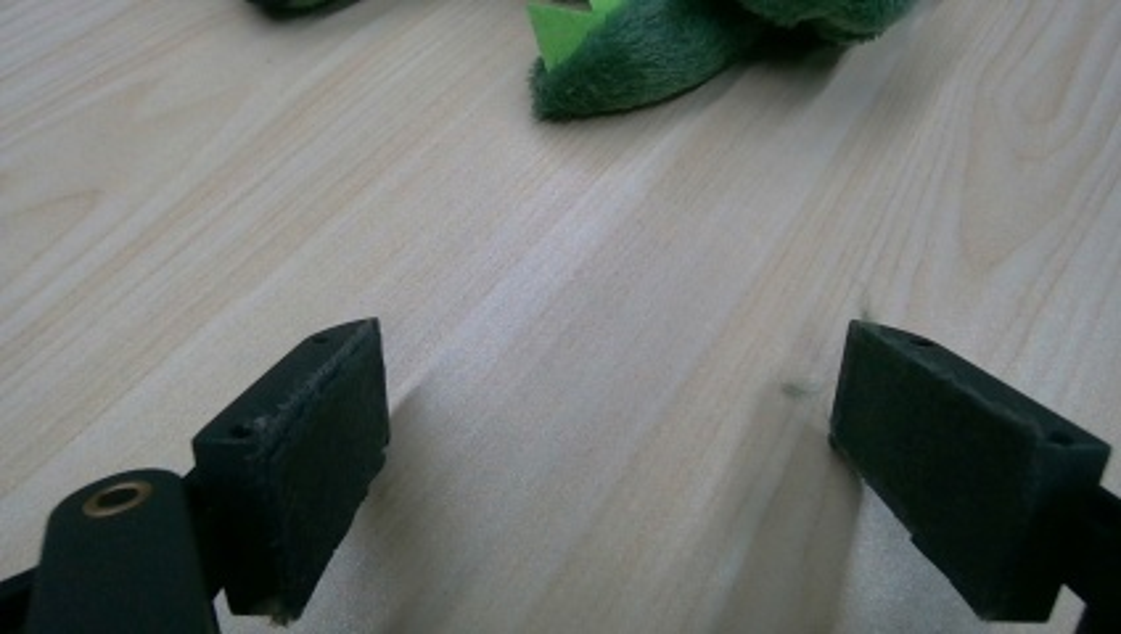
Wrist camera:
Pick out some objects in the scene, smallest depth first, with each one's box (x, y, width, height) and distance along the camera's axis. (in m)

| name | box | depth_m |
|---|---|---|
| dark green object | [830, 322, 291, 309] | 0.067 |
| green plush toy | [529, 0, 386, 119] | 0.128 |
| dark green object | [531, 0, 233, 119] | 0.129 |

